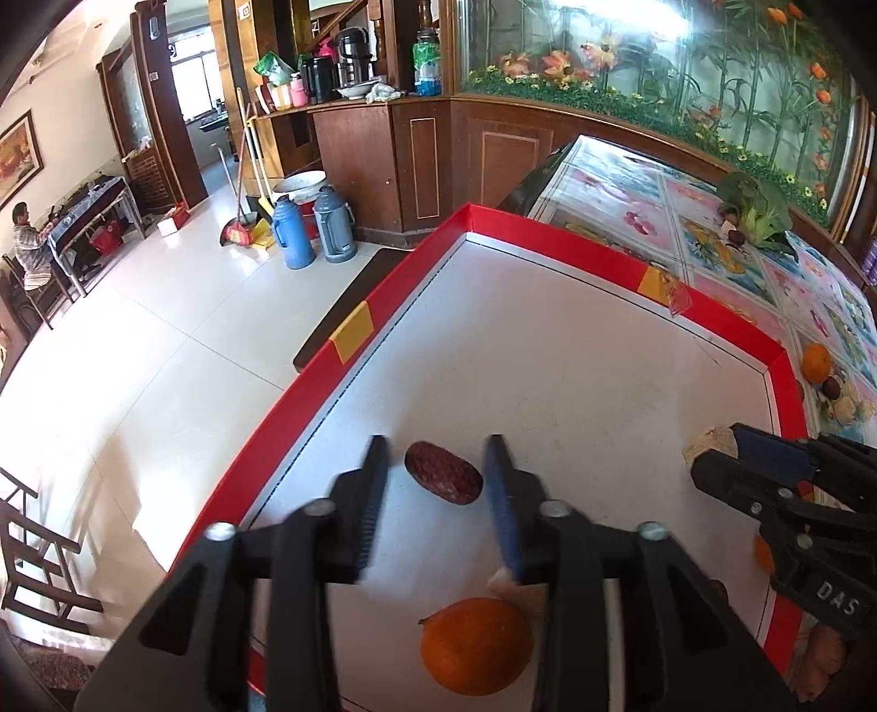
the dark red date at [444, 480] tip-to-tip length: 0.03 metres
